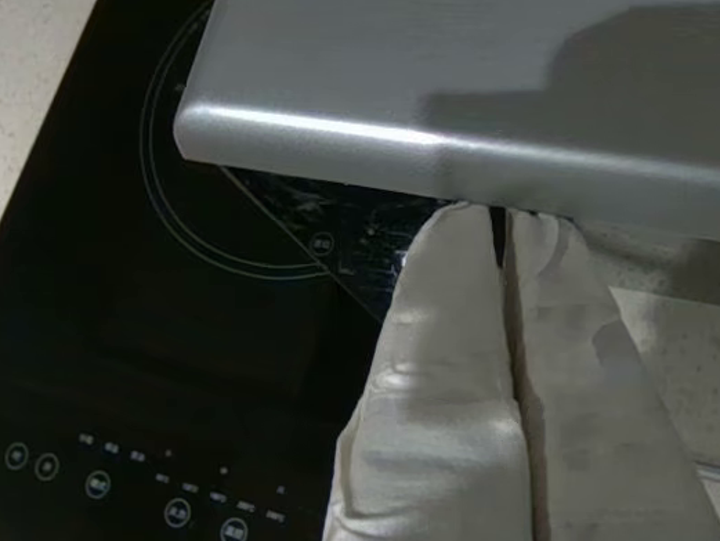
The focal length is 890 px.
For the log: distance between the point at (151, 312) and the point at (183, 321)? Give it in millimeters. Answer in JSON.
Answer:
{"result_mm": 20}
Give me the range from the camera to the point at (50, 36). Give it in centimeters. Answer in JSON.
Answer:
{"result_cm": 54.3}
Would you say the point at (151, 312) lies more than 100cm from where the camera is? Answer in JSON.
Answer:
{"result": false}
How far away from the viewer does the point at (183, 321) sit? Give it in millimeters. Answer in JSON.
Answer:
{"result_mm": 440}
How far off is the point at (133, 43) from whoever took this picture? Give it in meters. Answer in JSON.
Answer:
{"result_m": 0.514}
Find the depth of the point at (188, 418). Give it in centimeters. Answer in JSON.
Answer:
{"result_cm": 42.0}
